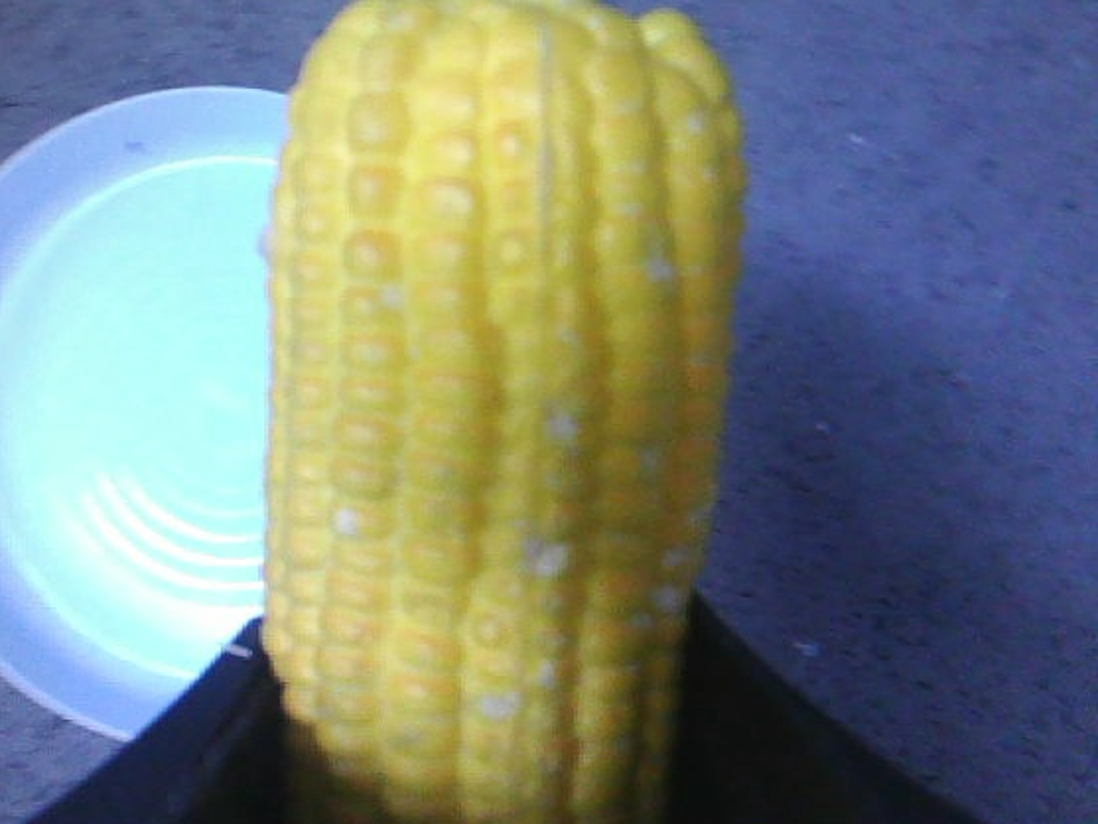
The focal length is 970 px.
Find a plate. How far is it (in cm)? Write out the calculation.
Pixel: (79, 361)
Edge pixels: (63, 713), (92, 111)
Span in the image = √((92 − 63)² + (713 − 111)²) = 603 px
Actual span ≈ 16.8 cm
Distance = focal length × actual span / span in the image = 970 × 16.8 / 603 = 27.0 cm
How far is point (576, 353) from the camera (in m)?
0.08
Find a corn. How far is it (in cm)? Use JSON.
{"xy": [503, 241], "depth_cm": 8.2}
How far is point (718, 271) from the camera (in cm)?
8.7
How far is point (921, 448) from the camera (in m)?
0.27
